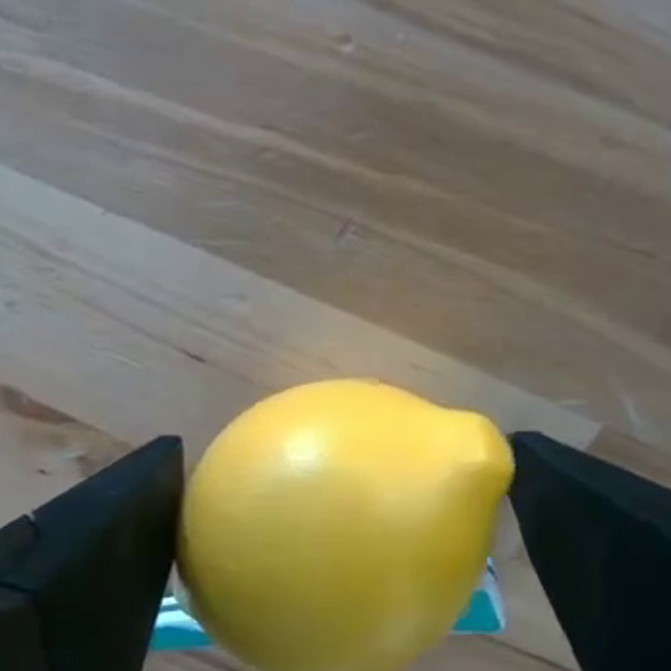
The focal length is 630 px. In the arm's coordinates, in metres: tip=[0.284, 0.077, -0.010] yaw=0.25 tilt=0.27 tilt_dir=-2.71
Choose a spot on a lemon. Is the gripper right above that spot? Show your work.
Lemon: at (339, 505)
Spot straight below the gripper: (358, 453)
Gap right in the picture ≈ 0.003 m
Gap up in the picture ≈ 0.012 m (measured in the arm's xy plane; from this camera angle, the point appears below the landing spot)
Picture right, in the arm's axes = (cos(yaw), sin(yaw)) = (cos(0.25), sin(0.25)) = (0.969, 0.247)
Picture up, in the arm's axes = (-sin(yaw), cos(yaw)) = (-0.247, 0.969)
Move = gap right * picture right + gap up * picture up = 0.003 * (0.969, 0.247) + 0.012 * (-0.247, 0.969) = (0.000, 0.012) m
New position = tip + move = (0.284, 0.077) + (0.000, 0.012) = (0.284, 0.089) m
Distance to move = sqrt(0.000^2 + 0.012^2) = 0.012 m
Lined up (within 0.02 m)? 0.012 < 0.02, so yes
